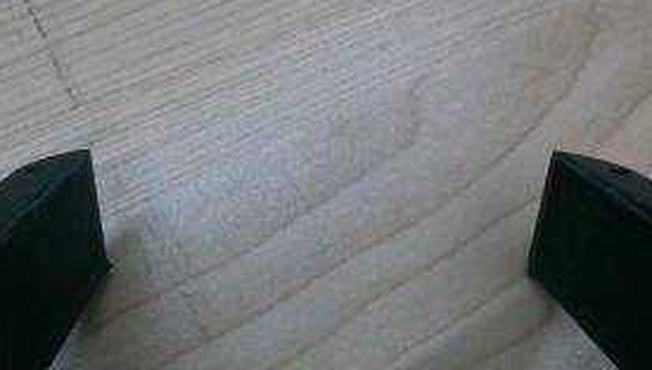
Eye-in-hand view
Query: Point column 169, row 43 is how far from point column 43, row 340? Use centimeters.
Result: It's about 7.4 cm.
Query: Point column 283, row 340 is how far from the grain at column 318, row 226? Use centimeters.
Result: It's about 2.3 cm.
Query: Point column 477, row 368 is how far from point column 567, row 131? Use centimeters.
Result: It's about 5.7 cm.
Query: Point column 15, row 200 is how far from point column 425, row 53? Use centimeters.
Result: It's about 9.3 cm.
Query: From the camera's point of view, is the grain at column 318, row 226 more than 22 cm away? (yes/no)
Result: No.
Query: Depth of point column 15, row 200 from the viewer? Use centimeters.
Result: 6.9 cm from the camera.
